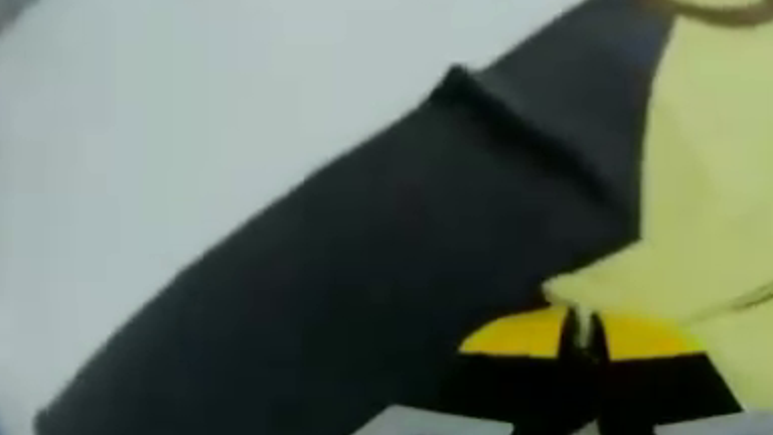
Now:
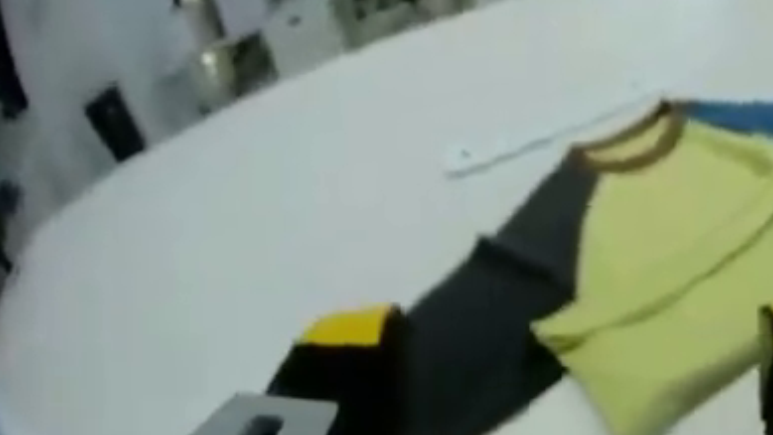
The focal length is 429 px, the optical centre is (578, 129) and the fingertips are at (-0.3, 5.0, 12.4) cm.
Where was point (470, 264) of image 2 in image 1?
[430, 109]
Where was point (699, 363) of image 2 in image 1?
out of view
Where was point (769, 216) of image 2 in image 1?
out of view
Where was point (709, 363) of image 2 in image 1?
out of view
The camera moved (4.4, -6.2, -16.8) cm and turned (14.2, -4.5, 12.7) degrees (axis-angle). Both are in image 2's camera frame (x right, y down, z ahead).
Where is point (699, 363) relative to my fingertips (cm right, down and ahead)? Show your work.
Match in image 1: out of view, so can't triangulate
Estimated depth ≈ 23.3 cm
Right of the camera ≈ 7.6 cm
Down from the camera ≈ 14.7 cm
From the fingertips = (right, down, depth) − fingertips = (7.6, 14.7, 23.3) − (-0.3, 5.0, 12.4) = (7.9, 9.7, 10.9) cm
Between the fingers? no
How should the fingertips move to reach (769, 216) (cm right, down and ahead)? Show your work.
Match in image 1: out of view, so can't triangulate
Estimated depth ≈ 32.5 cm
Right of the camera ≈ 15.9 cm
Down from the camera ≈ 7.2 cm
From the fingertips = (right, down, depth) − fingertips = (15.9, 7.2, 32.5) − (-0.3, 5.0, 12.4) = (16.2, 2.2, 20.1) cm
Between the fingers? no
